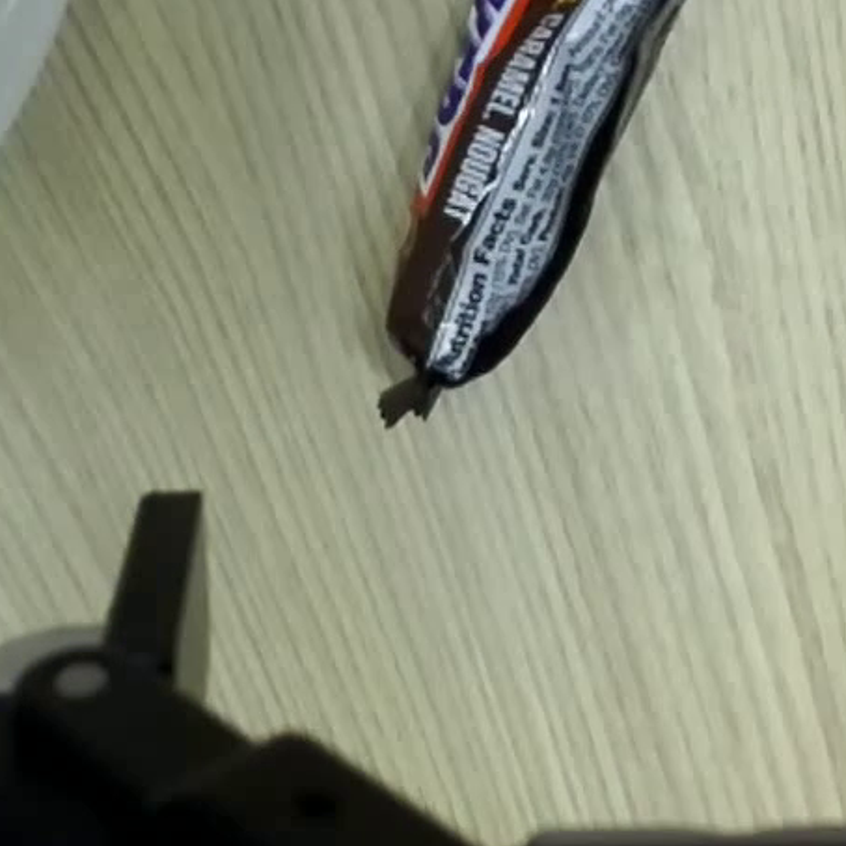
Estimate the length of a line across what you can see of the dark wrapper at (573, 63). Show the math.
True size ≈ 3.3 cm
Edge pixels: (469, 16), (640, 94)
Size in pixels = √((640 − 469)² + (94 − 16)²) = 188 px
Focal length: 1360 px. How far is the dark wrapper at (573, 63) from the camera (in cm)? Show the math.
Distance from the camera = focal length × true size ÷ size in pixels = 1360 × 3.3 ÷ 188 = 23.9 cm
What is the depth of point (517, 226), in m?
0.236
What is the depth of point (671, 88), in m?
0.256
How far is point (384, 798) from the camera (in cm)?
9.0
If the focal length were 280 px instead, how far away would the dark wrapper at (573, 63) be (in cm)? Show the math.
Distance from the camera = focal length × true size ÷ size in pixels = 280 × 3.3 ÷ 188 = 4.9 cm
